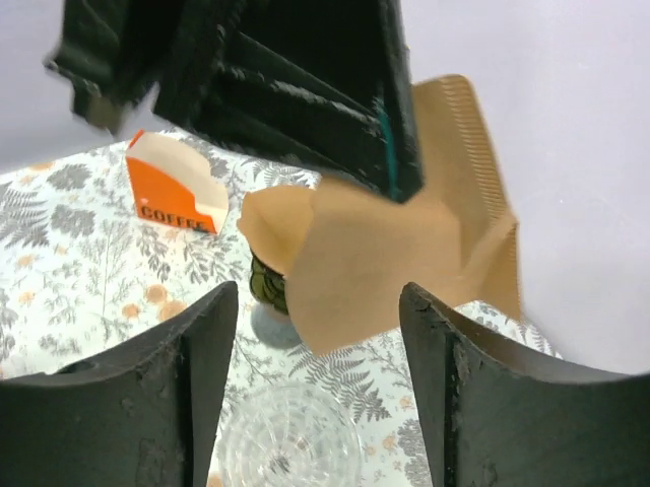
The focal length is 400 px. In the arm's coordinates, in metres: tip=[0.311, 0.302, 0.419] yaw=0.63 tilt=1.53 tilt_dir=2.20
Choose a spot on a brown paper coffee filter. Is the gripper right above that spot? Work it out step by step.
Brown paper coffee filter: at (448, 240)
Spot straight below the gripper: (248, 463)
Error right in the image: about 0.049 m
Error up in the image: about 0.020 m
Image right, in the arm's axes = (cos(yaw), sin(yaw)) = (cos(0.63), sin(0.63)) = (0.808, 0.589)
Image up, in the arm's axes = (-sin(yaw), cos(yaw)) = (-0.589, 0.808)
Move = error right * image right + error up * image up = 0.049 * (0.808, 0.589) + 0.020 * (-0.589, 0.808) = (0.028, 0.045) m
Target = tip + move = (0.311, 0.302) + (0.028, 0.045) = (0.339, 0.347) m
Length of the move = sqrt(0.028^2 + 0.045^2) = 0.053 m
Lined up (within 0.02 m)? 0.053 >= 0.02, so no
